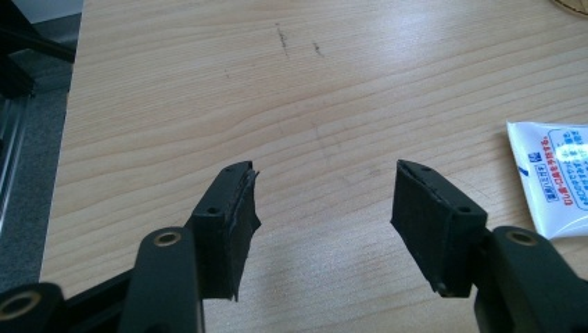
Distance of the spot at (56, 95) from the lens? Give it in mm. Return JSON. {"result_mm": 1197}
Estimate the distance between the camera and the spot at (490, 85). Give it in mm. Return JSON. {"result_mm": 179}
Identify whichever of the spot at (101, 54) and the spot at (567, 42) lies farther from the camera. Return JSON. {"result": "spot at (101, 54)"}
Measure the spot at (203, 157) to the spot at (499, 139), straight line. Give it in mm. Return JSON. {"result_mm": 161}
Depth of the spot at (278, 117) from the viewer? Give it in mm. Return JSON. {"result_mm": 179}
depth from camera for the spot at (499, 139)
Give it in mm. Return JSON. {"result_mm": 160}
